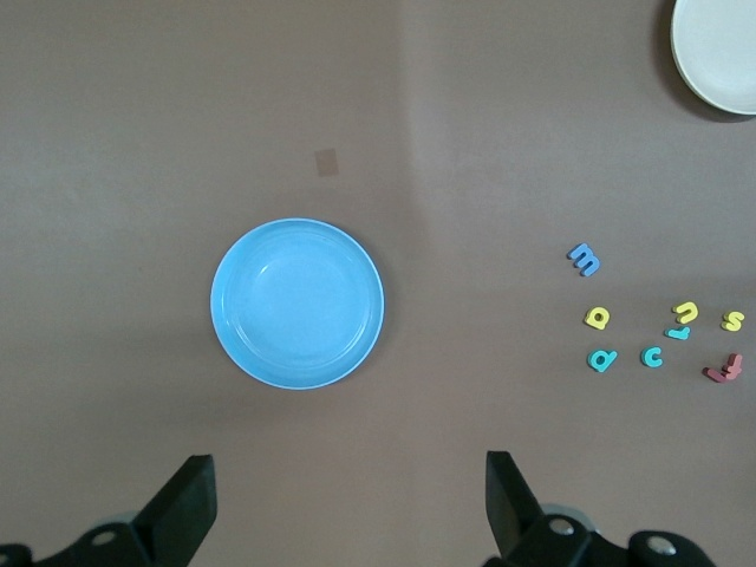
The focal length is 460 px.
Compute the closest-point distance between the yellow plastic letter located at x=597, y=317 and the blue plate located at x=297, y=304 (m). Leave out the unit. 0.247
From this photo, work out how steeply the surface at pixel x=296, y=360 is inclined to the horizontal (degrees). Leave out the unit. 13
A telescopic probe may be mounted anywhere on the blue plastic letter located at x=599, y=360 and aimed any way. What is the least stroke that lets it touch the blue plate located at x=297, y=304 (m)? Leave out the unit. 0.258
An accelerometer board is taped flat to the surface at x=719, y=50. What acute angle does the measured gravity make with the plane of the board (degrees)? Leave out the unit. 90
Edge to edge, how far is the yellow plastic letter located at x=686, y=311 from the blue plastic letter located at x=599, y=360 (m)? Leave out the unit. 0.084
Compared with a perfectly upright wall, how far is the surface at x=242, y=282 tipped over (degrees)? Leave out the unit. 70
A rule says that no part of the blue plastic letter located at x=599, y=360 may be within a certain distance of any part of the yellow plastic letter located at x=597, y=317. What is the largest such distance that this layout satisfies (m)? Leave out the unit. 0.026
